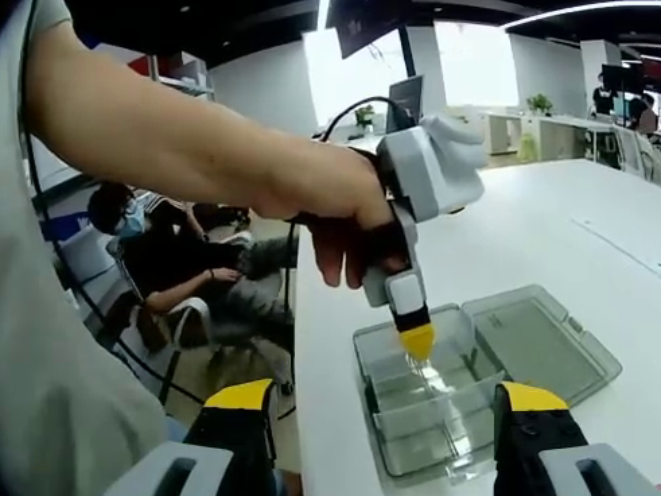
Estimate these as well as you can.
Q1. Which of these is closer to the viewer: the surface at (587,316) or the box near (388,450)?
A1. That would be the box near (388,450).

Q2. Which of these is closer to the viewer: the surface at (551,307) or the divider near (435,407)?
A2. That would be the divider near (435,407).

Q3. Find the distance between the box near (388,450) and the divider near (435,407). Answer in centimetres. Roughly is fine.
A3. 6cm

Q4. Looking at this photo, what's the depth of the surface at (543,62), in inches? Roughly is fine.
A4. Roughly 131in.

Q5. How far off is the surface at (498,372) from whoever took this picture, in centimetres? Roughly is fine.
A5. Maybe 20cm.

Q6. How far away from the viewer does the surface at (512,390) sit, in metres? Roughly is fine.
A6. About 0.08m.

